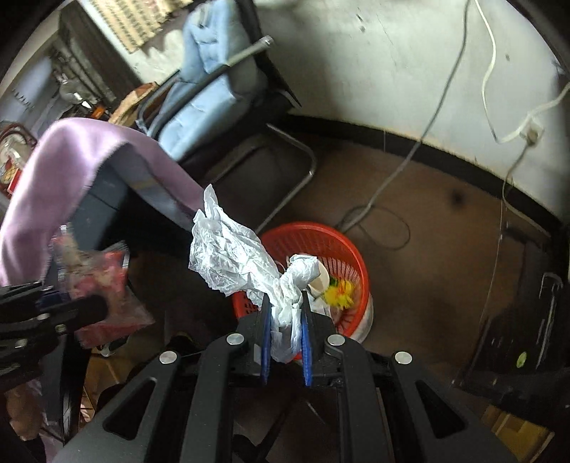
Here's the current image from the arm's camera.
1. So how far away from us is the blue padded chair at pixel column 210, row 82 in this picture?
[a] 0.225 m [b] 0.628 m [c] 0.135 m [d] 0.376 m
d
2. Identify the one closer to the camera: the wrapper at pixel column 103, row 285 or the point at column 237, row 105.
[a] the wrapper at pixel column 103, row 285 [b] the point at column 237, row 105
a
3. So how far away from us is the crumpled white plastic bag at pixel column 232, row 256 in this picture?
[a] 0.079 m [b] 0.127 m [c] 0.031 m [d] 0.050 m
b
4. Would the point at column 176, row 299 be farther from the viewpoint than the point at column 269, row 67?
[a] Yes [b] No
a
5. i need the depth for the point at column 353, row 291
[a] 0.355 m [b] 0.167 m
a
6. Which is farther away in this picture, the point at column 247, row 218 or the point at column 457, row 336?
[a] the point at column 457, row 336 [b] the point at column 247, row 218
b
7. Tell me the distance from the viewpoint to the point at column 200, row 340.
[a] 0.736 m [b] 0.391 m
a
